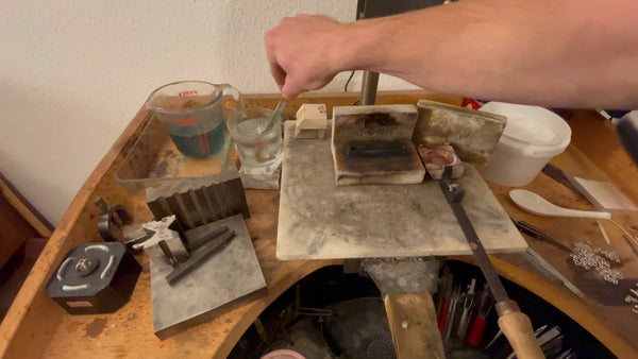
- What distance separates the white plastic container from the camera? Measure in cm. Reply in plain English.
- The depth is 48.3 centimeters.
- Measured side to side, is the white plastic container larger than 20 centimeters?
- nope
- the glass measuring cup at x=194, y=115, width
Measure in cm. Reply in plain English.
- 12.5 centimeters or so.
